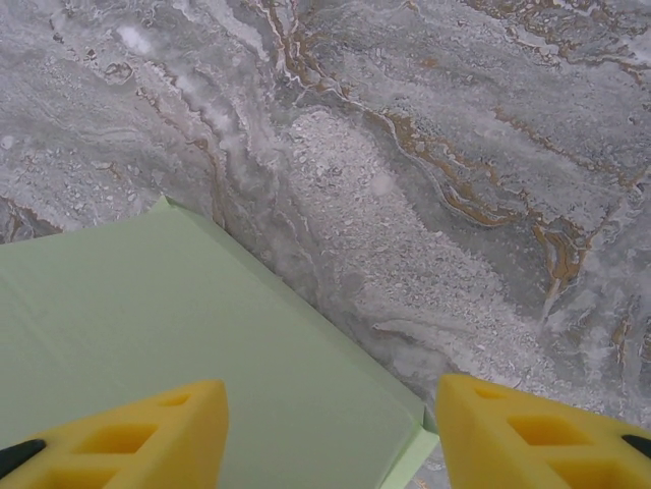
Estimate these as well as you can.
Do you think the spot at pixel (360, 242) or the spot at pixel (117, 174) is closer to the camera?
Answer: The spot at pixel (360, 242).
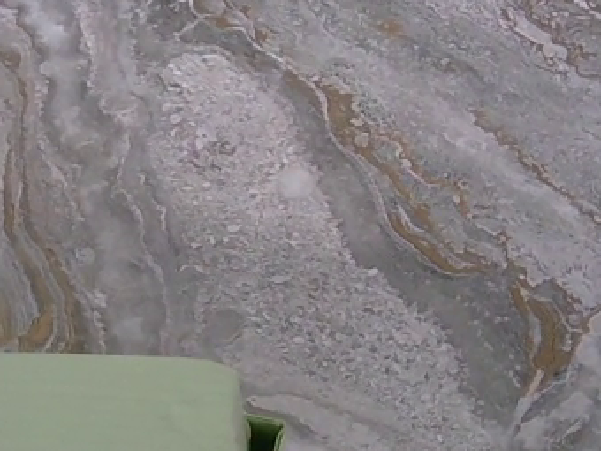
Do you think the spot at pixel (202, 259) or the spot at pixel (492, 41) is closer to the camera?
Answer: The spot at pixel (202, 259).
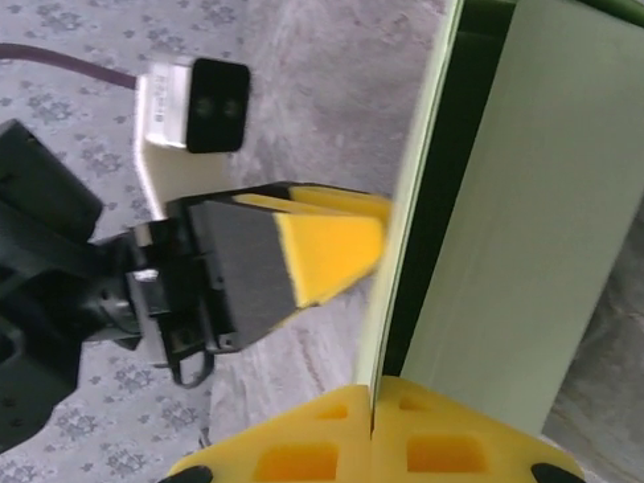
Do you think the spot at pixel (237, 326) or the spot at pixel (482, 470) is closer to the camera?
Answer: The spot at pixel (482, 470).
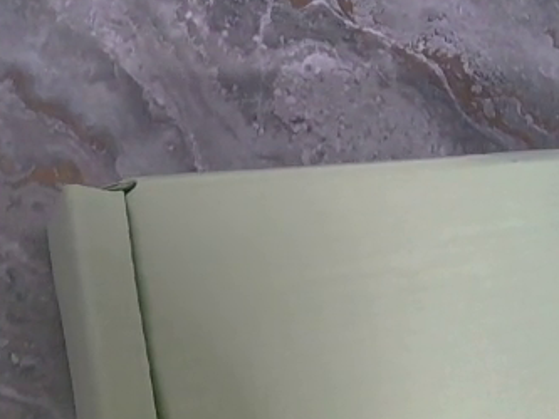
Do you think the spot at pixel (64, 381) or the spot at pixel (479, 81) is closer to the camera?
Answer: The spot at pixel (64, 381).
